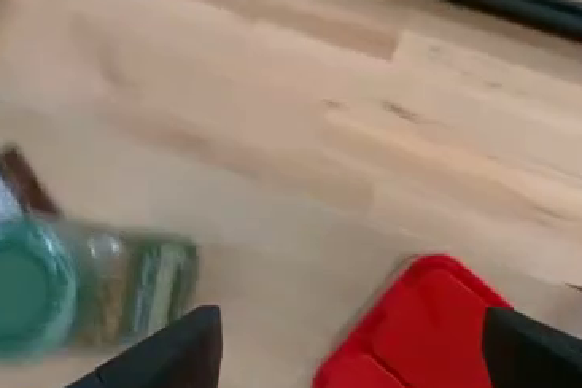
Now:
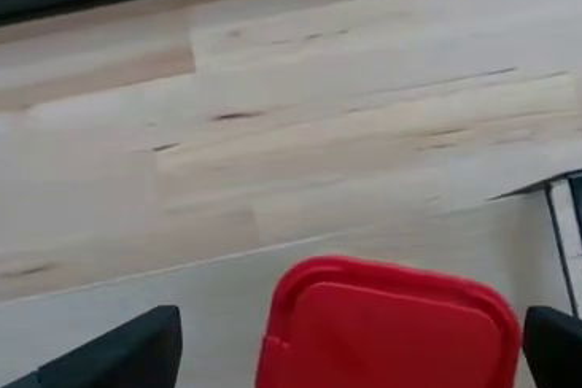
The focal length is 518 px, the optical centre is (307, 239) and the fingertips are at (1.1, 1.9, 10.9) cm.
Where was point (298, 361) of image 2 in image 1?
[409, 303]
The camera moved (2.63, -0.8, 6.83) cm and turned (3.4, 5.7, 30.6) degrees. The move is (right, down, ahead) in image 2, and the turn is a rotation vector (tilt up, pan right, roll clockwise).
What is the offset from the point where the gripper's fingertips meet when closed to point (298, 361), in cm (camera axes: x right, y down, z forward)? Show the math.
Match in image 1: (409, 303)
Lens distortion: small
With the camera's turn undone = (409, 303) rotated by (-3.4, -5.7, -30.6) degrees = (385, 285)
Shift in x = 385 - 298 = 87 px
Pixels from centre = 385 - 307 = 78 px
Depth = (focal length × move right - pixels from centre × move ahead) / shift = (518 × 2.63 - 78 × 6.83) / 87 = (1362.34 - 532.74) / 87 = 829.6 / 87 = 9.5 cm
Right of the camera = (x - centre x) × depth / focal length = (298 - 307) × 9.5 / 518 = -0.2 cm
Down from the camera = (y - centre y) × depth / focal length = (361 - 239) × 9.5 / 518 = 2.2 cm
Offset = (right, down, depth) - fingertips = (-0.2, 2.2, 9.5) - (1.1, 1.9, 10.9) = (-1.3, 0.3, -1.4) cm
Would the fingertips close on that exact spot? yes
